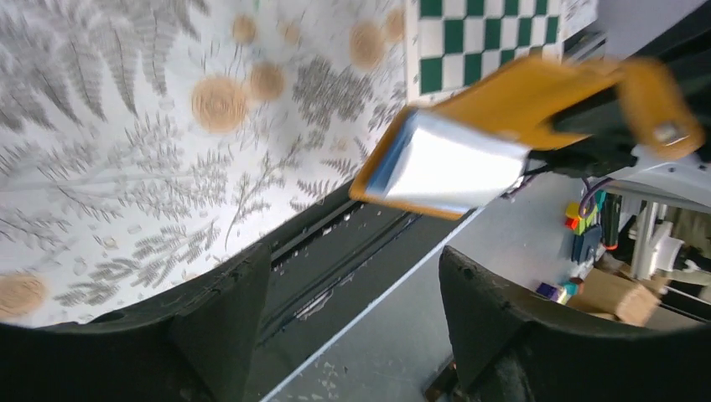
Operator: Looking at a transparency of this image from its reverse side, is the chequered board at (x=486, y=33) to the right or left?
Robot: Left.
Operator: If x were measured leftward from the right edge, which of the chequered board at (x=486, y=33) and the image centre would have the higher x, the centre or the object?
Robot: The centre.
